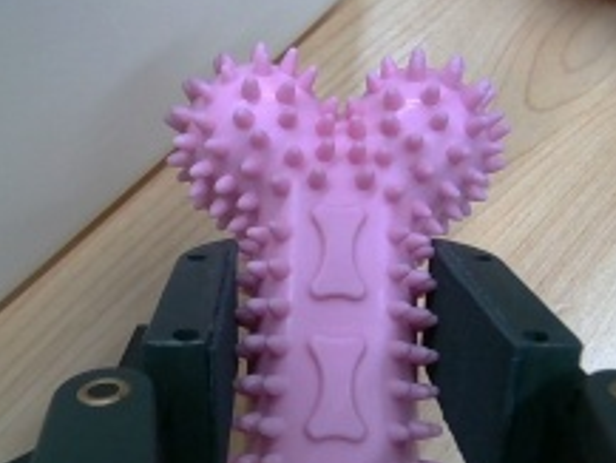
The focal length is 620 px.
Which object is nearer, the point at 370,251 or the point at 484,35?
the point at 370,251

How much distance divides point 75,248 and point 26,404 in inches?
1.88

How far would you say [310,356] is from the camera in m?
0.076

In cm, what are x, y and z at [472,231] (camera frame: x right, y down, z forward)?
(5.0, 0.0, 19.3)

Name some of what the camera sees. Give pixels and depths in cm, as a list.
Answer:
- pink bone (339,328): 7.7 cm

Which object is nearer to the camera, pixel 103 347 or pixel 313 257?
pixel 313 257

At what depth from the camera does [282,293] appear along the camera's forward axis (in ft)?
0.259

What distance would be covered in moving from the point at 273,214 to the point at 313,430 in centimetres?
2.8

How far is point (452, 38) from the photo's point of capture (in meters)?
0.223

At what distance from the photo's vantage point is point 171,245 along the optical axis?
0.187m

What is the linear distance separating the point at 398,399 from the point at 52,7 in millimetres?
96

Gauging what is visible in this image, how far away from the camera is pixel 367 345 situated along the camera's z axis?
0.076 m

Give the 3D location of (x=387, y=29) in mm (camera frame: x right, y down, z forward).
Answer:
(28, -71, 223)

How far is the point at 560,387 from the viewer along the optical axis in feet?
0.240

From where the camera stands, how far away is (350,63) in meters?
0.217

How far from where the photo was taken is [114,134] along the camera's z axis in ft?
0.522

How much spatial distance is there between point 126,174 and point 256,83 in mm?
102
